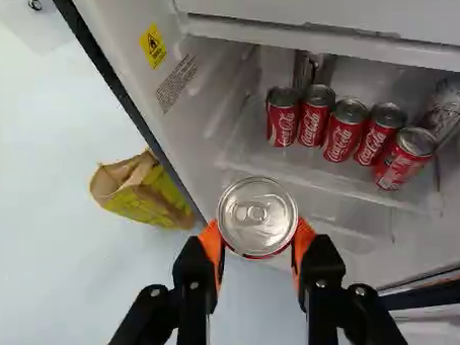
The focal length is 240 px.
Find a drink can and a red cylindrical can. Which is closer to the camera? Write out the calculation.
Drink can: at (411, 150), depth ≈ 33.3 cm
Red cylindrical can: at (346, 124), depth ≈ 37.5 cm
Compare the depths: 33.3 < 37.5
Answer: drink can
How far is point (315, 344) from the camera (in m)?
0.098
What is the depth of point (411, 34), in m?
0.184
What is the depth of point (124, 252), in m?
0.780
